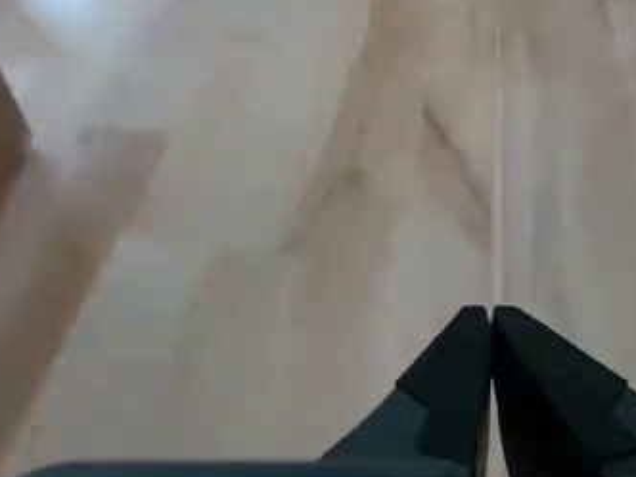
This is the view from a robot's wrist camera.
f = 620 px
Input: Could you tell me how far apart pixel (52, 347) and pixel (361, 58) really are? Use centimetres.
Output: 24.9cm.
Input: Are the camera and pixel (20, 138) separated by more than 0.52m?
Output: No.
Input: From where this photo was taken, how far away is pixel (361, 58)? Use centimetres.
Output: 41.0cm.
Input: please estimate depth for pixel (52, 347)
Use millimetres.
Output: 280mm.
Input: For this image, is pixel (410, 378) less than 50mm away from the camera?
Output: No.
